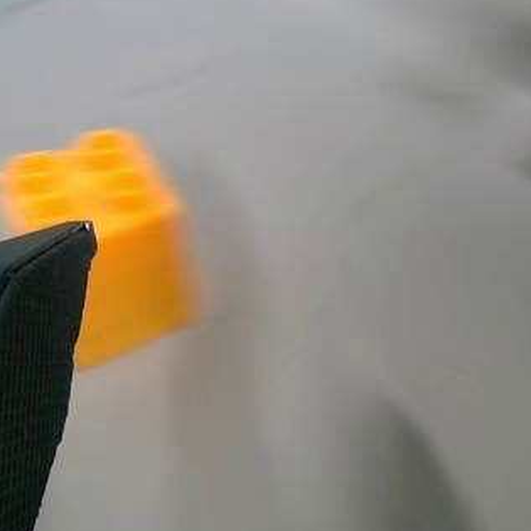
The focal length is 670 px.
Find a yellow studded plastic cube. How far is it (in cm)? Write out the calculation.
Position in the image: (105, 179)
Endpoints: (62, 150), (156, 337)
Span in the image = √((156 - 62)² + (337 - 150)²) = 209 px
True span ≈ 4.8 cm
Distance from the camera = focal length · true span / span in the image = 670 · 4.8 / 209 = 15.4 cm
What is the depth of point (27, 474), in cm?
7.3
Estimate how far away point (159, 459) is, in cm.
13.4
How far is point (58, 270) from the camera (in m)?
0.09
